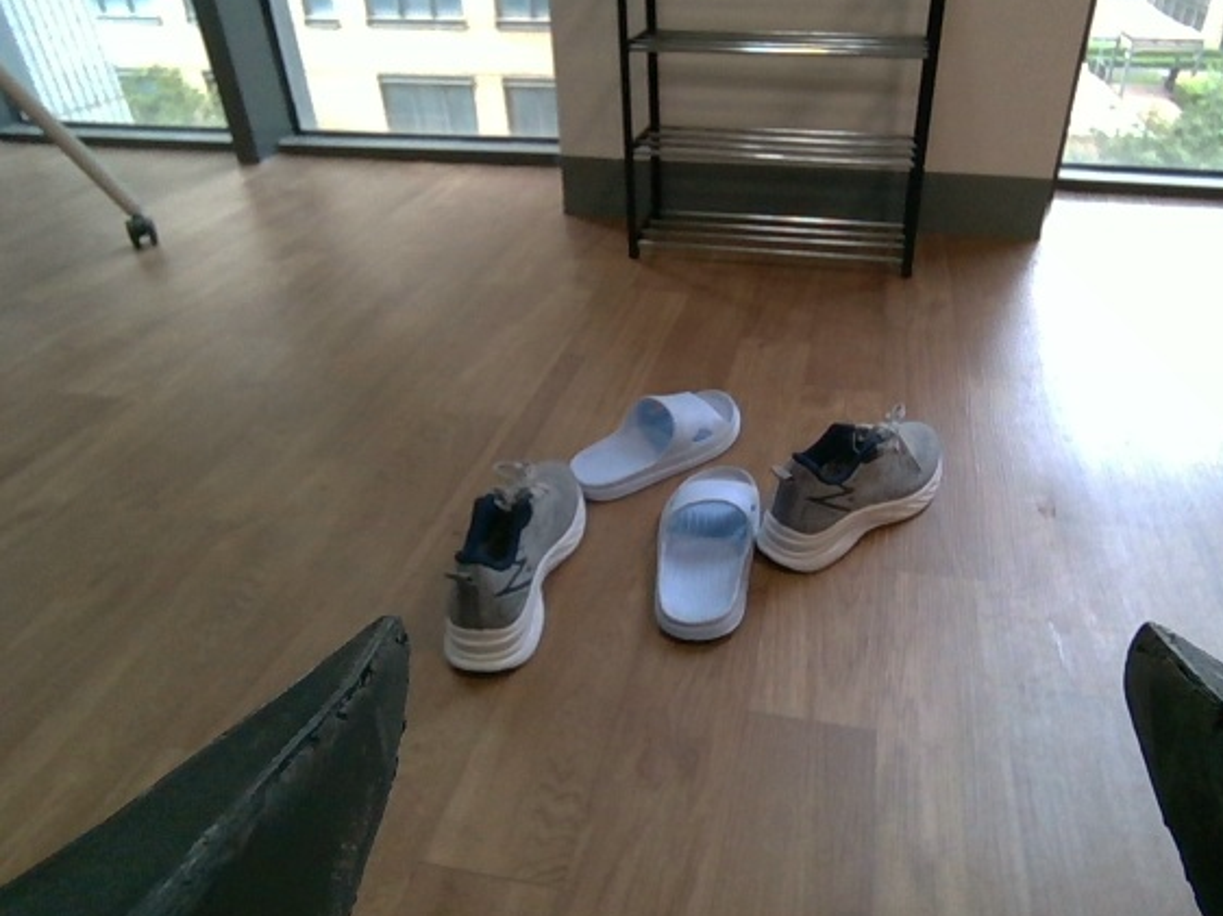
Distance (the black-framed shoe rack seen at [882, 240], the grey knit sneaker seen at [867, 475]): 0.91 m
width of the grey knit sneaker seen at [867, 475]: 0.10 m
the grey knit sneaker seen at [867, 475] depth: 0.84 m
